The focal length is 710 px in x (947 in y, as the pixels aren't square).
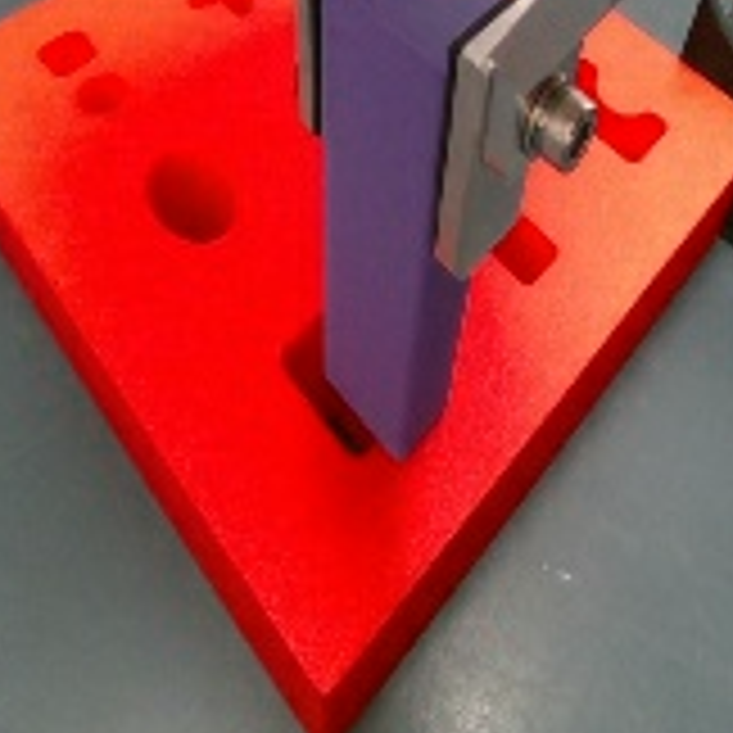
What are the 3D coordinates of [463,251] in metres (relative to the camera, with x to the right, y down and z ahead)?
(0.018, -0.016, 0.133)

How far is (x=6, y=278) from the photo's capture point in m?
0.279

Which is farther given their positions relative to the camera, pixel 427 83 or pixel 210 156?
pixel 210 156

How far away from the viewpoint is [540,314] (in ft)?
0.727

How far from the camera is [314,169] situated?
0.800 feet

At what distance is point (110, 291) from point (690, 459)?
0.675 ft

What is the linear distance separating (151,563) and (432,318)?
0.125 meters

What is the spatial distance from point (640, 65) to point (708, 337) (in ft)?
0.283

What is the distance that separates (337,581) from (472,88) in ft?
0.347

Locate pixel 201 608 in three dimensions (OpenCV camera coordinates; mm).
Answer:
(-52, 57, 227)

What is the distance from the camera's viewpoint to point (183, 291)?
21.8 centimetres

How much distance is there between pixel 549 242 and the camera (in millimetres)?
236

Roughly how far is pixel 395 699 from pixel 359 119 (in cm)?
13.8

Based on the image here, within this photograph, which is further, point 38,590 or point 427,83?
point 38,590

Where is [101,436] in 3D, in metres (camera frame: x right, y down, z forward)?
(-0.094, 0.018, 0.251)

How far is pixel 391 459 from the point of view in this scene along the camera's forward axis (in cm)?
19.7

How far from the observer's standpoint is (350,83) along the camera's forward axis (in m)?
0.135

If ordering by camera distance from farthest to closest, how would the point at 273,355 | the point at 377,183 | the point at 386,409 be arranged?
the point at 273,355
the point at 386,409
the point at 377,183

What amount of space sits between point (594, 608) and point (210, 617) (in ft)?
0.406

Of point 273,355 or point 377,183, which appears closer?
point 377,183

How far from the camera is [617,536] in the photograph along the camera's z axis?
246 millimetres

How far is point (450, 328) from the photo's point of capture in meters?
0.170

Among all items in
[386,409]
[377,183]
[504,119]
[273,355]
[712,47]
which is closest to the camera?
[504,119]
